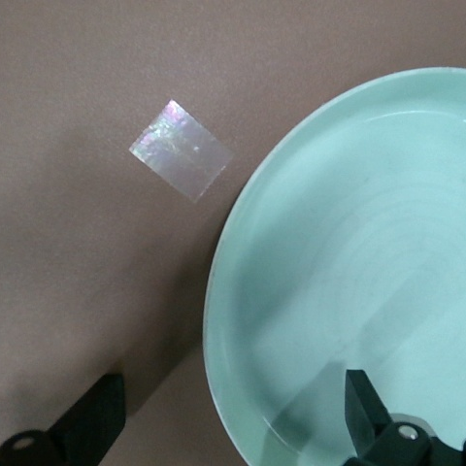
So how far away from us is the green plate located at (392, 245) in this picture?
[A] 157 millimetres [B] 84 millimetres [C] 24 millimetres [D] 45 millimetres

A

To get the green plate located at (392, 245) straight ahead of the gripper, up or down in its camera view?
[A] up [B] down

A

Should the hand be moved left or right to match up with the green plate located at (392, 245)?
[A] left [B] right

B

